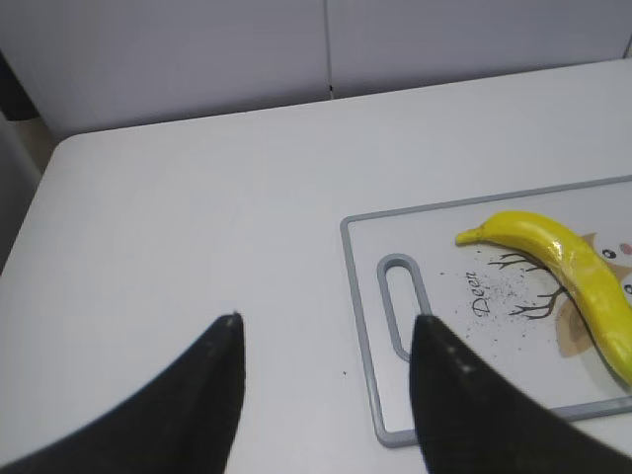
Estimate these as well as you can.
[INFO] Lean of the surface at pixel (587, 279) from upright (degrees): 76 degrees
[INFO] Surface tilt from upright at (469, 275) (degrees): 89 degrees
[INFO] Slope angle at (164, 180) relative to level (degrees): 0 degrees
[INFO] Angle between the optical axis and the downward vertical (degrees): 39 degrees
